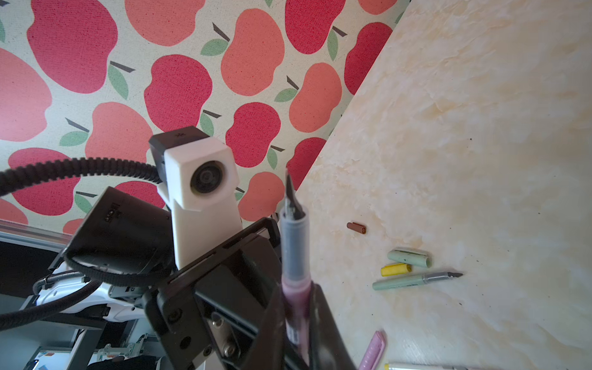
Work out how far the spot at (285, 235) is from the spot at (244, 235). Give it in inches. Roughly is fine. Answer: 4 inches
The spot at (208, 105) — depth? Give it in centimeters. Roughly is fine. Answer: 55 centimeters
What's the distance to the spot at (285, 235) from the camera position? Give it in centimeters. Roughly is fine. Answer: 8 centimeters
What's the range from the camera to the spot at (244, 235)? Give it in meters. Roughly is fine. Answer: 0.18 meters
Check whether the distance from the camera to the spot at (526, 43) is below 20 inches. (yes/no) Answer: yes
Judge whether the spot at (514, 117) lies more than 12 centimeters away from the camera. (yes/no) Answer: yes
